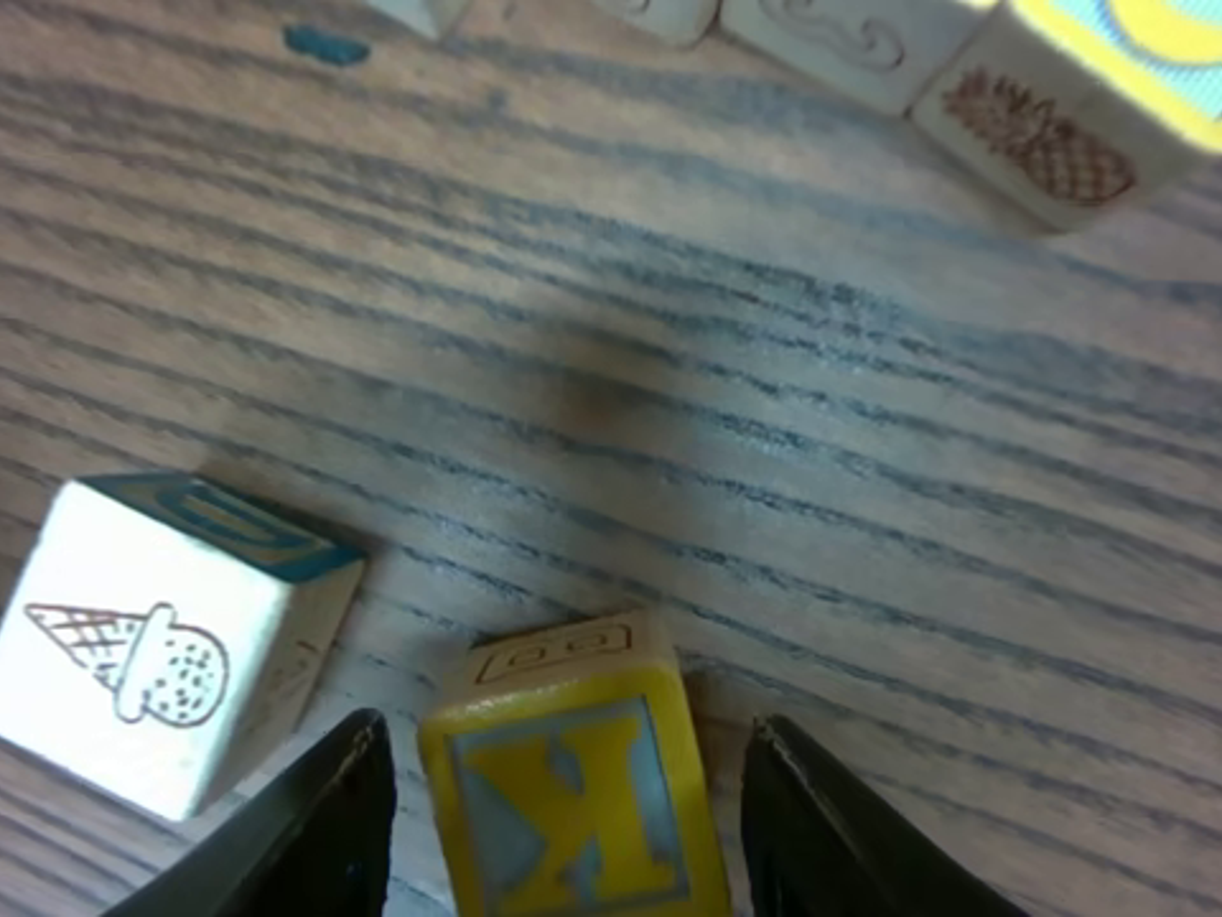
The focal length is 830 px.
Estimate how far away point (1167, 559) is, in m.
0.114
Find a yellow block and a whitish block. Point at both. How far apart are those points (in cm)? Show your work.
Yellow block: pixel (576, 796), depth ≈ 8.6 cm
Whitish block: pixel (161, 650), depth ≈ 9.2 cm
Difference across the image ≈ 4.8 cm
Depth difference = 9.2 - 8.6 = 0.6 cm
Total distance = sqrt(difference across the image^2 + depth difference^2) = sqrt(4.8^2 + 0.6^2) = 4.8 cm
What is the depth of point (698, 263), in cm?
11.8
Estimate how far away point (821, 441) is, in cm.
11.7
